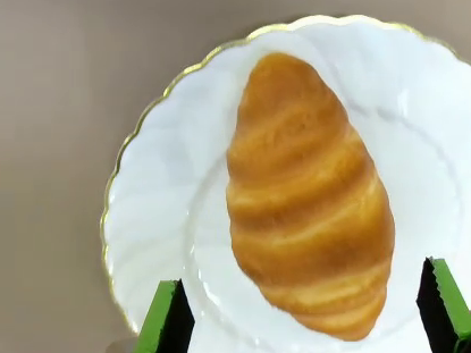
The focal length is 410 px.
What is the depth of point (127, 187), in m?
0.176
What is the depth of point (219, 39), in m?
0.170
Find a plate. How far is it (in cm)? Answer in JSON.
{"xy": [439, 134], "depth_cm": 18.3}
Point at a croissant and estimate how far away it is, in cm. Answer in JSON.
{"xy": [312, 225], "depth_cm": 15.0}
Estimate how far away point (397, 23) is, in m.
0.174
